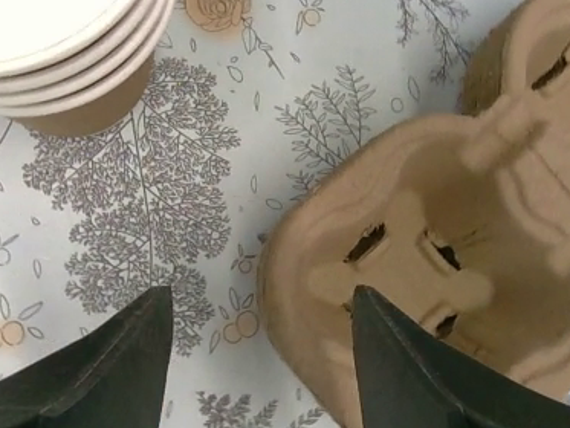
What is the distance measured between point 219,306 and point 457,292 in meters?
0.097

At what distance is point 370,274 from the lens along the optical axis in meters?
0.232

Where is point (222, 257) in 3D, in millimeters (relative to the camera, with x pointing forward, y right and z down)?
(256, -27, 19)

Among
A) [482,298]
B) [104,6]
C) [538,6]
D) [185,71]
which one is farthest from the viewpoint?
[185,71]

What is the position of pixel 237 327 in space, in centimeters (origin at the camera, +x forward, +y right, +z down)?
(25.4, -2.0, 4.8)

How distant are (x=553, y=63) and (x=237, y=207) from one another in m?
0.140

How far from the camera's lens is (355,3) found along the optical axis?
27.7cm

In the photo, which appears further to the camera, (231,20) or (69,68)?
(231,20)

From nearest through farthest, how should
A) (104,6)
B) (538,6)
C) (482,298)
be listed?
(104,6), (538,6), (482,298)

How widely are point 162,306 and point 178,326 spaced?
11.9cm

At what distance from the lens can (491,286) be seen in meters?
0.238

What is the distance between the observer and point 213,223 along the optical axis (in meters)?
0.257

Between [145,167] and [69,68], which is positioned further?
[145,167]

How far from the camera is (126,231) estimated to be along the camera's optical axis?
0.251 metres

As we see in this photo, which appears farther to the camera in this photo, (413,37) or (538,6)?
(413,37)

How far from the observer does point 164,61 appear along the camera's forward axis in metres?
0.260

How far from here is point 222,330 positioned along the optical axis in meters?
0.253

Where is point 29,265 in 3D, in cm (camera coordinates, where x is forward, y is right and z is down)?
(24.3, -10.5, 2.1)

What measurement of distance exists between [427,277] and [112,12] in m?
0.157

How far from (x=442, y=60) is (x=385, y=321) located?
19.6 cm

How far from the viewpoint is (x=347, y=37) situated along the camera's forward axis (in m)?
0.274

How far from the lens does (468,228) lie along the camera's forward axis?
0.734 ft
